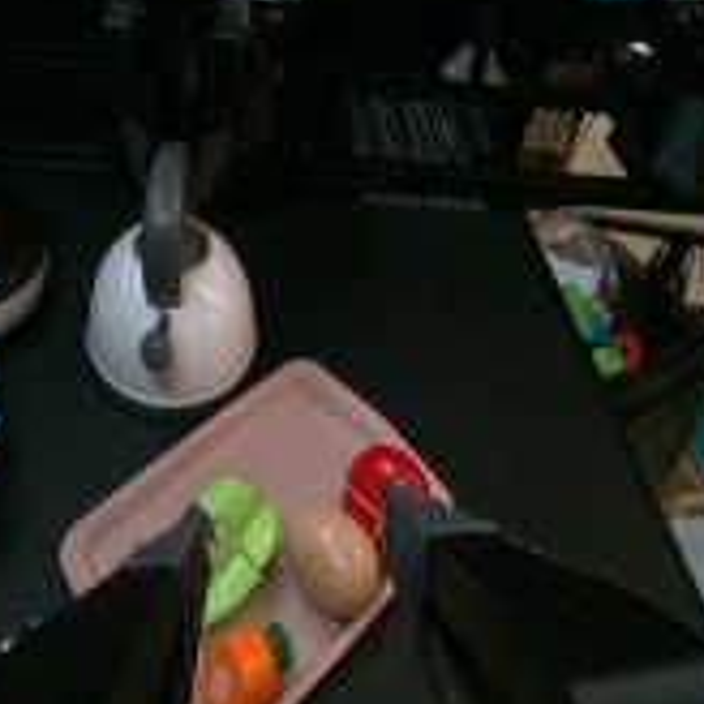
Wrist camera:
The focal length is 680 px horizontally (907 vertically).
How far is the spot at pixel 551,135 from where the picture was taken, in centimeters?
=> 80.5 centimeters.
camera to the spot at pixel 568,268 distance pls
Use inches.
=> Its depth is about 32.3 inches.
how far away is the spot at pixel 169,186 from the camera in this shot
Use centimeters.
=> About 37.2 centimeters.
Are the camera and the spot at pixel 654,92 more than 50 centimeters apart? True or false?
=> true
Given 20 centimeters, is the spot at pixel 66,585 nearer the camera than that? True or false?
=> false
